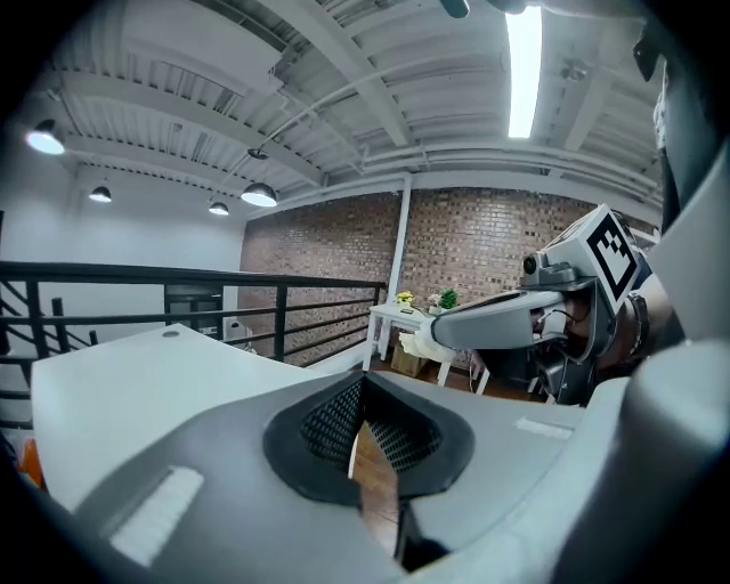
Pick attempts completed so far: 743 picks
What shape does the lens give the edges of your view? Rounded, with dark corners
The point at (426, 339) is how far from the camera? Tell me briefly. The point at (426, 339) sits about 14cm away.
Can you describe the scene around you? I'm in an indoor space with a brick wall, a white wall, a black railing and a pale metal ceiling with beams and lamps. Grey gripper parts with a dark, textured opening fill the lower part of my view, beside a white tabletop. To the right there is another device with a black-and-white square marker, and a white table with plants stands in the background.
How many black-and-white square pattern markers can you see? One
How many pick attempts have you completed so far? I have completed 743 picks so far.
